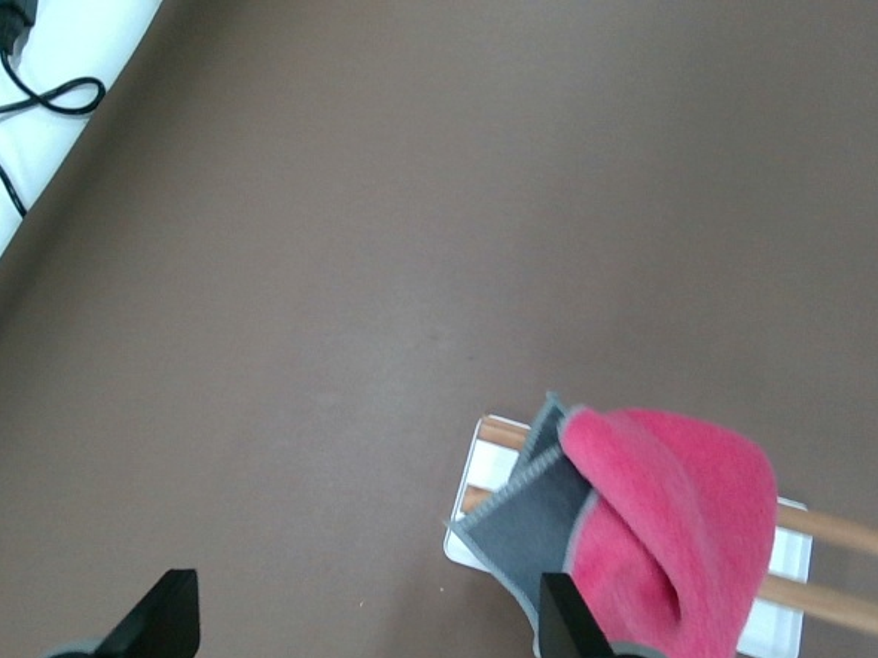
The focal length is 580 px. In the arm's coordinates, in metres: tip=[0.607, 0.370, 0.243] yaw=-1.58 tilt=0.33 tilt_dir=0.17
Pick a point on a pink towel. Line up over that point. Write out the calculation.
Pink towel: at (668, 551)
Spot straight below the gripper: (417, 536)
Offset right in the image ~ 0.108 m
Offset up in the image ~ 0.001 m
Image right, in the arm's axes = (cos(yaw), sin(yaw)) = (cos(-1.58), sin(-1.58)) = (-0.009, -1.000)
Image up, in the arm's axes = (-sin(yaw), cos(yaw)) = (1.000, -0.009)
Move = offset right * image right + offset up * image up = 0.108 * (-0.009, -1.000) + 0.001 * (1.000, -0.009) = (0.000, -0.108) m
New position = tip + move = (0.607, 0.370) + (0.000, -0.108) = (0.607, 0.262) m
Distance to move = sqrt(0.000**2 + (-0.108)**2) = 0.108 m
Already lined up (within 0.02 m)? 0.108 >= 0.02, so no
